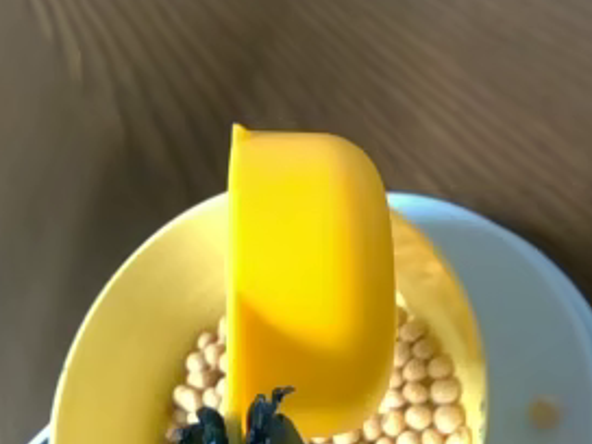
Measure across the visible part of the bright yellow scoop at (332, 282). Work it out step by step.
Physical size: about 3.1 cm
Edge pixels: (229, 281), (392, 284)
Size in the image = sqrt((392 - 229)^2 + (284 - 281)^2) = 163 px
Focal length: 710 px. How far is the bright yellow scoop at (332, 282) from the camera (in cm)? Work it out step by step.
Depth = focal length * physical size / size in the image = 710 * 3.1 / 163 = 13.5 cm
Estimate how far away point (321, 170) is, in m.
0.14
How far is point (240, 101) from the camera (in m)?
0.35
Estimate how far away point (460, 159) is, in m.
0.27
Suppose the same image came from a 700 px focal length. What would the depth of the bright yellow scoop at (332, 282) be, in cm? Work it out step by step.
Depth = focal length * physical size / size in the image = 700 * 3.1 / 163 = 13.3 cm
